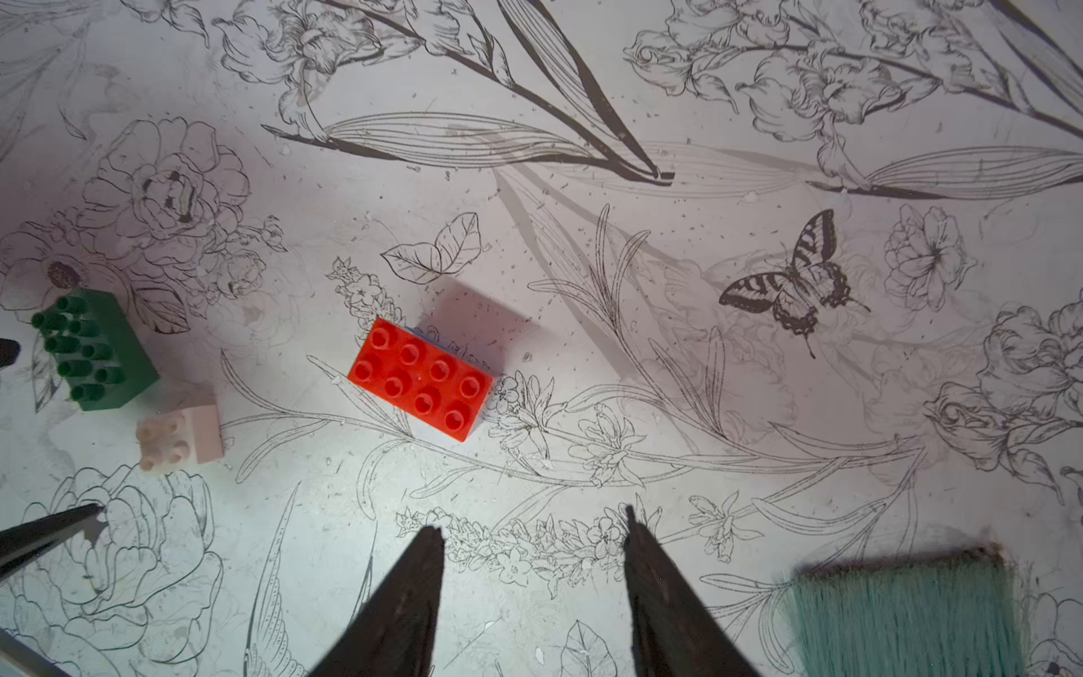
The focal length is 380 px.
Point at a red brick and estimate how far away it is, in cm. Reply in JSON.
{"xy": [422, 378], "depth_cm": 18.1}
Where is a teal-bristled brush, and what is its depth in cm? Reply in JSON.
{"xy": [901, 610], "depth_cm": 21.4}
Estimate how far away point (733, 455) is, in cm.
23.3
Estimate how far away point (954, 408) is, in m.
0.233
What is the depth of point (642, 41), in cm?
25.6
